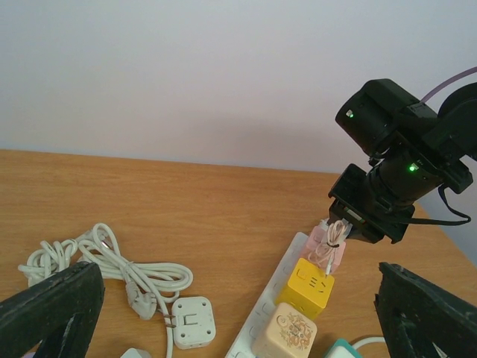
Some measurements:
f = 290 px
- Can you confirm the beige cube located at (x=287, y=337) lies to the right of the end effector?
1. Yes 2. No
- 1
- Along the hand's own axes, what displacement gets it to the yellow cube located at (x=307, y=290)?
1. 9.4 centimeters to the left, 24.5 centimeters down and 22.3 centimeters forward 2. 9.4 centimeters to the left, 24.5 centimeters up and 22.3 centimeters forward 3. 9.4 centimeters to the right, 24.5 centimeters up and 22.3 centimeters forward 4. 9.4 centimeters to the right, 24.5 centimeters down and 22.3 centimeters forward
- 4
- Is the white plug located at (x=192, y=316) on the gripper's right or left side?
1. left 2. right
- 1
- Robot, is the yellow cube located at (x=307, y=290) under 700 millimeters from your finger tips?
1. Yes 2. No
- 1
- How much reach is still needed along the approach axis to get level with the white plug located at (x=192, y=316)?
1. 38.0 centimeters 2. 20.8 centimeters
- 2
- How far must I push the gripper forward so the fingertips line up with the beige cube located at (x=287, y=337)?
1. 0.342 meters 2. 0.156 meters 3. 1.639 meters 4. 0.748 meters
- 2
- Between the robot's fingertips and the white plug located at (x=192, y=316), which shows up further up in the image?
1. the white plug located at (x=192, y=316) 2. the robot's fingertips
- 2
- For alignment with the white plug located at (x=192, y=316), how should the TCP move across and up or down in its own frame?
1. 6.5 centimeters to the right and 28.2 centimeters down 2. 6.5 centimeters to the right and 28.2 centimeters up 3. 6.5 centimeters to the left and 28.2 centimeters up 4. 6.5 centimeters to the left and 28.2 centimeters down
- 4
